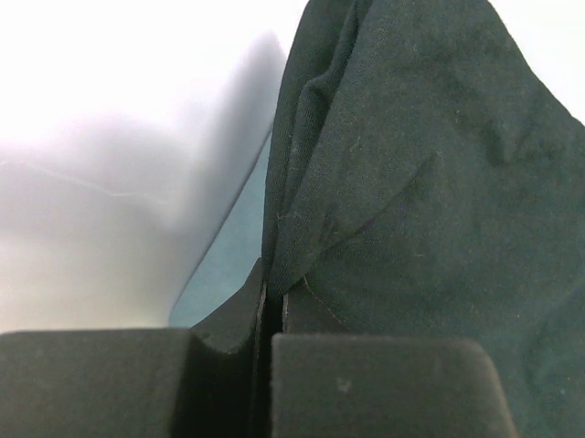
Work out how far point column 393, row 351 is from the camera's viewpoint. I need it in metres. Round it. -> 0.03 metres
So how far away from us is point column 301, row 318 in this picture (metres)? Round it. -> 0.09 metres
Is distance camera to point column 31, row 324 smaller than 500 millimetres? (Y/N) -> Y
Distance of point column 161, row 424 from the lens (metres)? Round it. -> 0.03 metres
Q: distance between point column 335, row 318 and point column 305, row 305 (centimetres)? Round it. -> 1 centimetre
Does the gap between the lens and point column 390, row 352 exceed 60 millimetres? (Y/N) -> N
